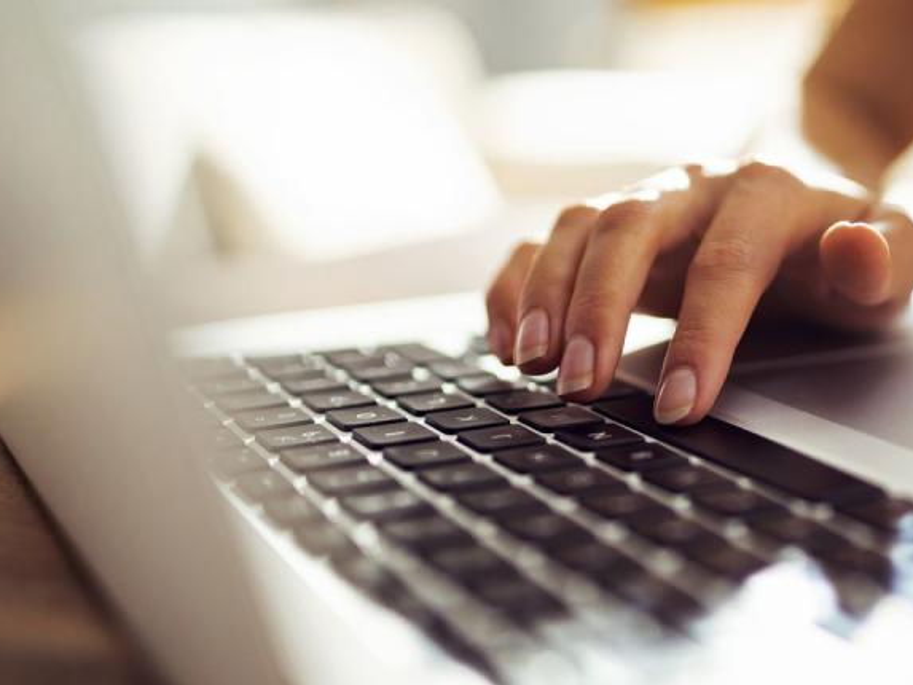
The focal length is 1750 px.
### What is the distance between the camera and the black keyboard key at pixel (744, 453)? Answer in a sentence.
Measured from the camera, the black keyboard key at pixel (744, 453) is 40.8 cm away.

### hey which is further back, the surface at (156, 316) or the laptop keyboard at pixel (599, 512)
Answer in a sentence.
When the surface at (156, 316) and the laptop keyboard at pixel (599, 512) are compared by camera distance, the farther is the laptop keyboard at pixel (599, 512).

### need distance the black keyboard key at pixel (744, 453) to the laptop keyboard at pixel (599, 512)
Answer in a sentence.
The Euclidean distance from the black keyboard key at pixel (744, 453) to the laptop keyboard at pixel (599, 512) measures 5.3 cm.

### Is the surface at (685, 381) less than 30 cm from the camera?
no

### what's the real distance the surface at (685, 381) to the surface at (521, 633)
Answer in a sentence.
The real-world distance between the surface at (685, 381) and the surface at (521, 633) is approximately 14.0 cm.

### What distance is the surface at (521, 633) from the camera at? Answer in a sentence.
The camera sees the surface at (521, 633) at a depth of 31.3 cm.

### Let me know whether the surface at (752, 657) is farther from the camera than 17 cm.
yes

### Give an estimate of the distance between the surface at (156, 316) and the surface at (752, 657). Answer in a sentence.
The real-world distance between the surface at (156, 316) and the surface at (752, 657) is approximately 11.8 cm.

